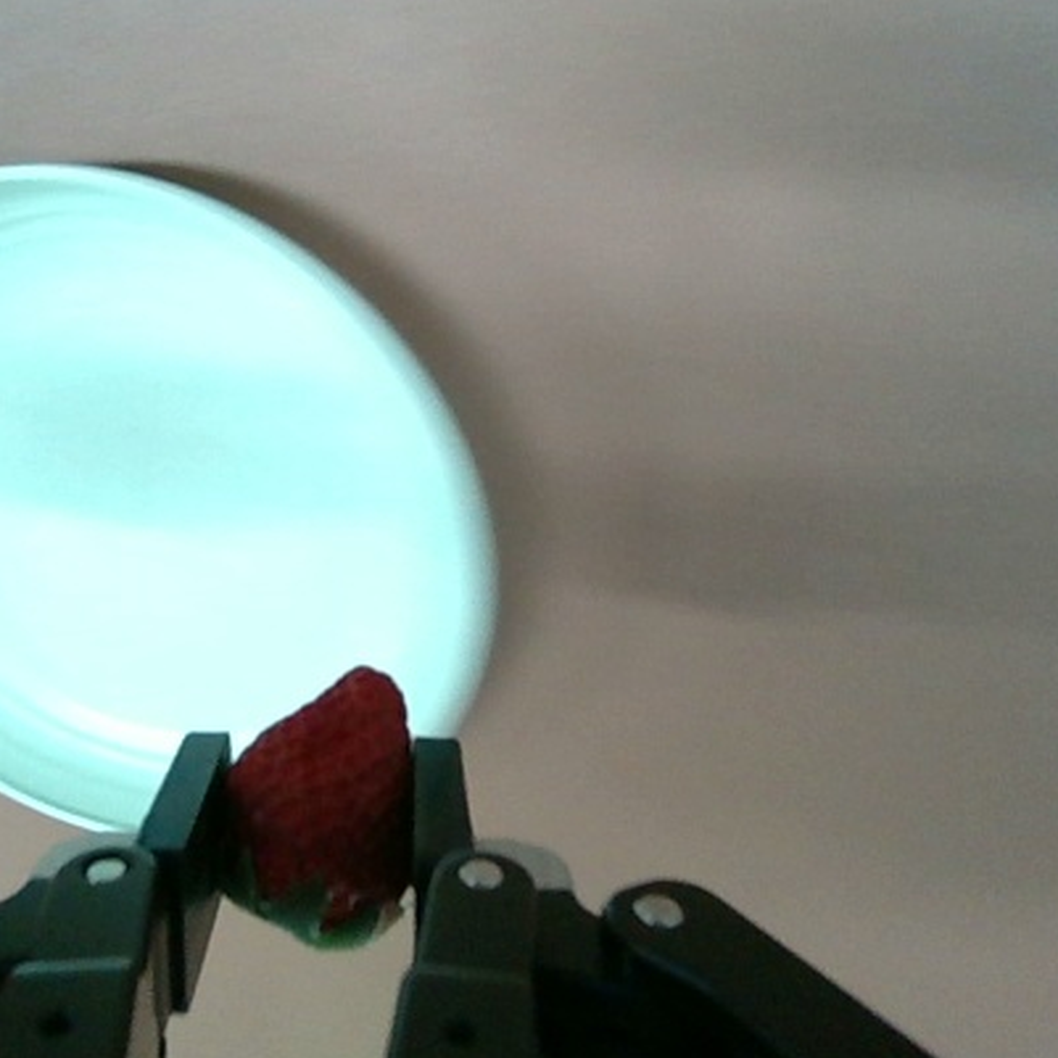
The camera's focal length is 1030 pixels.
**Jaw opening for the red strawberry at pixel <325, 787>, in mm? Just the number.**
25

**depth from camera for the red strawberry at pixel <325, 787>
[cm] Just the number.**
14

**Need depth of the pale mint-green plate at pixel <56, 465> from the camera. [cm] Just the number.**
28

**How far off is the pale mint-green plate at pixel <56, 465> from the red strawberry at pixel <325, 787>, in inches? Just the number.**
7

